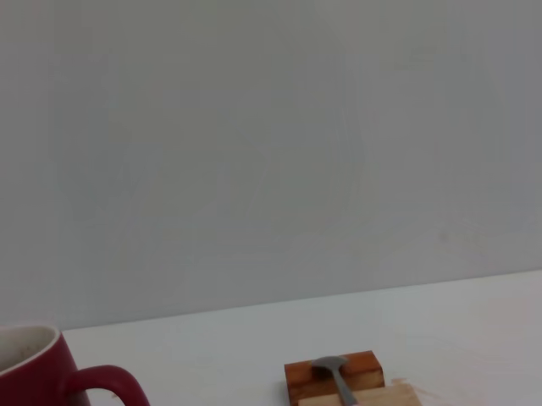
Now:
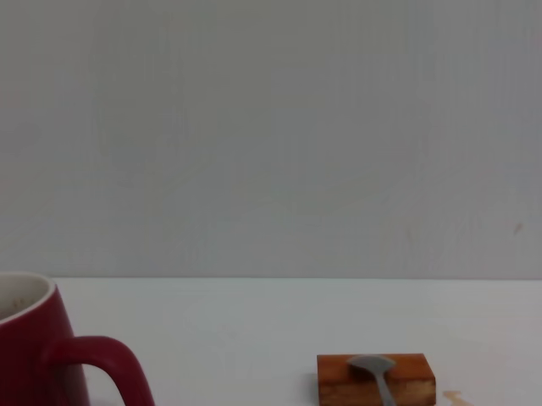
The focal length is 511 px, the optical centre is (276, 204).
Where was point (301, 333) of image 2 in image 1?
[269, 349]
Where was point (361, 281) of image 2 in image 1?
[317, 298]
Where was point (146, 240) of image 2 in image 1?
[118, 286]
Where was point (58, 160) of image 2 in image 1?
[27, 222]
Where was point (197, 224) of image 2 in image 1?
[164, 265]
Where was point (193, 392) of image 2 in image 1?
out of view
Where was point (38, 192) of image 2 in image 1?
[11, 253]
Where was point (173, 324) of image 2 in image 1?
[153, 358]
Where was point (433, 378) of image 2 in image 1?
[380, 368]
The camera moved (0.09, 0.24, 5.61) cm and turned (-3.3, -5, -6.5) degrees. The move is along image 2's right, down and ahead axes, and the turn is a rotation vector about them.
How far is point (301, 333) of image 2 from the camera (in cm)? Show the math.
Same point in image 1: (269, 349)
Lens distortion: small
Corrected for the turn = (269, 349) rotated by (3.3, 5, 6.5) degrees = (299, 319)
Parallax in y = 319 − 333 = -14 px
Pixels from centre = 319 − 204 = 115 px
Depth = (focal length × move down − pixels from centre × move ahead) ÷ parallax = (511 × 0.24 − 115 × 5.61) ÷ (-14) = (122.64 − 645.15) ÷ (-14) = -522.51 ÷ (-14) = 37.3 cm
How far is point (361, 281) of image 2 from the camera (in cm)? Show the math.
Same point in image 1: (317, 298)
Lens distortion: small
Corrected for the turn = (317, 298) rotated by (3.3, 5, 6.5) degrees = (352, 275)
Parallax in x = 352 − 361 = -9 px, too small to triangulate
Depth by eye ≈ 46.5 cm
